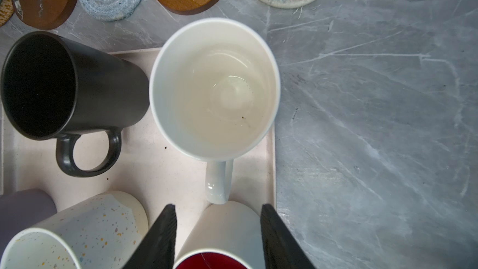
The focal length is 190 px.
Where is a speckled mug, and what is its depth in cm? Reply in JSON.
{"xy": [80, 244], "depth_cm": 14.7}
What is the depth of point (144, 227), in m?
0.214
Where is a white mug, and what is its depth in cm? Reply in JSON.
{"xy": [238, 94], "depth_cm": 21.0}
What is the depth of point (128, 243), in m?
0.184
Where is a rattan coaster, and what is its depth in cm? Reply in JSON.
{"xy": [1, 13], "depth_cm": 28.5}
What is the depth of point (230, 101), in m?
0.212
